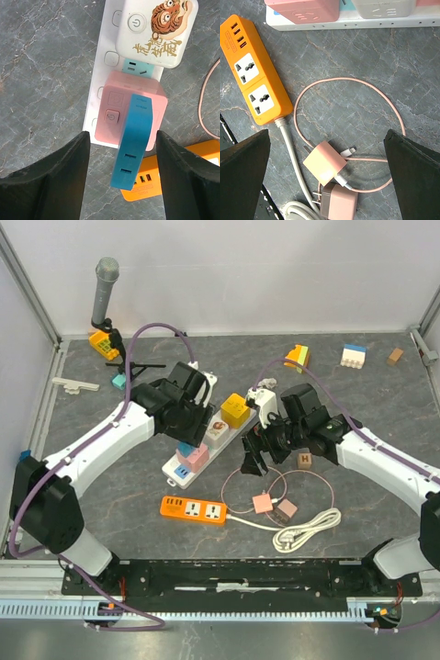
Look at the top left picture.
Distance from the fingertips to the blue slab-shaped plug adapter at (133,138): 3 centimetres.
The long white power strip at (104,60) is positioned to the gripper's left.
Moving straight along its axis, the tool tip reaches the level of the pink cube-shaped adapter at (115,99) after 4 centimetres.
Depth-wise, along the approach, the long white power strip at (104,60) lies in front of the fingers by 10 centimetres.
